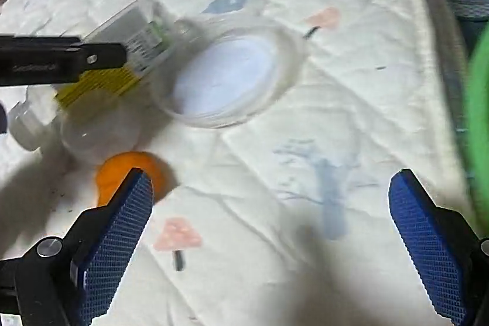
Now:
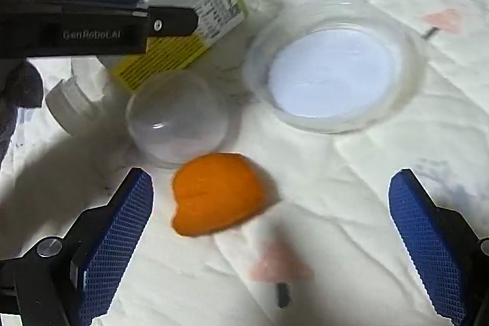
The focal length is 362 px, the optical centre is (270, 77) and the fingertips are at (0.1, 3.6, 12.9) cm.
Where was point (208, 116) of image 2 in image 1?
[124, 125]
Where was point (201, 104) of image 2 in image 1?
[119, 115]
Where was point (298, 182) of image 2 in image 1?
[191, 169]
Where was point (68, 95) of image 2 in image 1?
[24, 120]
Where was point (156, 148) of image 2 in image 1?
[84, 154]
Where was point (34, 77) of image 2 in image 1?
out of view
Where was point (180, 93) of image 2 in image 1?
[102, 107]
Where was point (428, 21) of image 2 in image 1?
[310, 22]
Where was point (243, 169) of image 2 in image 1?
[148, 162]
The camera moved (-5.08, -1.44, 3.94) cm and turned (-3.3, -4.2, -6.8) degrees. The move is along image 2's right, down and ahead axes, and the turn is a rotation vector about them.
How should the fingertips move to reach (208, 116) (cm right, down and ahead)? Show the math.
In image 1: (124, 125)
Lens distortion: too large to triangulate
Estimated depth ≈ 20.5 cm
Right of the camera = (x - centre x) · depth / focal length = (208 - 270) · 20.5 / 362 = -3.5 cm
Down from the camera = (y - centre y) · depth / focal length = (116 - 77) · 20.5 / 362 = 2.2 cm
Offset = (right, down, depth) - fingertips = (-3.5, 2.2, 20.5) - (0.1, 3.6, 12.9) = (-3.6, -1.4, 7.6) cm
If I closed now, would that point be between the fingertips? no
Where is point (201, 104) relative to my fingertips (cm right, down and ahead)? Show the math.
In image 1: (119, 115)
Lens distortion: too large to triangulate
Estimated depth ≈ 20.7 cm
Right of the camera = (x - centre x) · depth / focal length = (201 - 270) · 20.7 / 362 = -3.9 cm
Down from the camera = (y - centre y) · depth / focal length = (104 - 77) · 20.7 / 362 = 1.5 cm
Offset = (right, down, depth) - fingertips = (-3.9, 1.5, 20.7) - (0.1, 3.6, 12.9) = (-4.0, -2.1, 7.8) cm
If I closed now, would that point be between the fingertips? no
